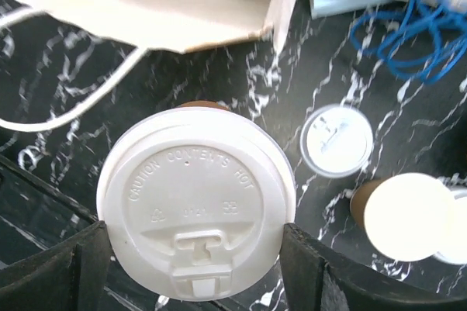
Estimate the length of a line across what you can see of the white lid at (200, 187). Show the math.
Real size ≈ 8.6 cm
Endpoints: (154, 292), (234, 114)
Size in the image = √((234 - 154)² + (292 - 114)²) = 195 px
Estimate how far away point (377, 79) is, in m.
0.411
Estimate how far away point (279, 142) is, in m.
0.429
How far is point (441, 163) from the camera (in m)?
0.412
